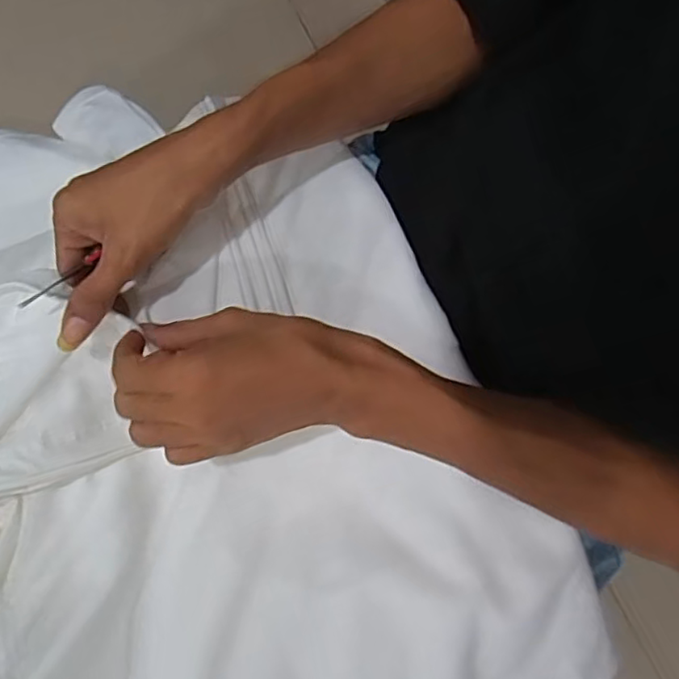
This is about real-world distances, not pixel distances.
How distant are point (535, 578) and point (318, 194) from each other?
0.862 ft

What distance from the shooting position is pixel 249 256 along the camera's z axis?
15.44 inches

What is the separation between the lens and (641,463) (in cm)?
33.0

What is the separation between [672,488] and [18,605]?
0.34 meters

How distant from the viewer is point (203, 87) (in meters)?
0.63

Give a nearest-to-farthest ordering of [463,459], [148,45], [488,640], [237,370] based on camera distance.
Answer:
[237,370] < [463,459] < [488,640] < [148,45]

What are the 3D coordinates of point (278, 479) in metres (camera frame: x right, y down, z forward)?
(-0.043, 0.087, 0.411)

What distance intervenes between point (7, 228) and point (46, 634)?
34.0cm

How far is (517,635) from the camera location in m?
0.39

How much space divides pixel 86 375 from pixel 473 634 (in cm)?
26.8

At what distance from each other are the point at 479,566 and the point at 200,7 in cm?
59.8

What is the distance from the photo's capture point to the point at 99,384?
374 millimetres

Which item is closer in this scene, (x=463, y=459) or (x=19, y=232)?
(x=463, y=459)

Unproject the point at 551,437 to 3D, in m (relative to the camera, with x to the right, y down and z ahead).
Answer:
(0.098, 0.044, 0.333)

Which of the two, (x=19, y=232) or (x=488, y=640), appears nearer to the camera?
(x=488, y=640)

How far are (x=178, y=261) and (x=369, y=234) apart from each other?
0.411ft

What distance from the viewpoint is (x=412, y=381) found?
1.080ft

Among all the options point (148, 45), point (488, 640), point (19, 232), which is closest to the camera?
point (488, 640)

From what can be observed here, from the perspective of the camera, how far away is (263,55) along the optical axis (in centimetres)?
64.5

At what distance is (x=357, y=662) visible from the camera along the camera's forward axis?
1.240ft

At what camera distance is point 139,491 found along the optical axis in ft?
1.28

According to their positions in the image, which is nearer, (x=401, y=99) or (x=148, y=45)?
(x=401, y=99)

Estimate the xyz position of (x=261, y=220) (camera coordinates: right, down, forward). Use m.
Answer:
(-0.054, -0.081, 0.399)
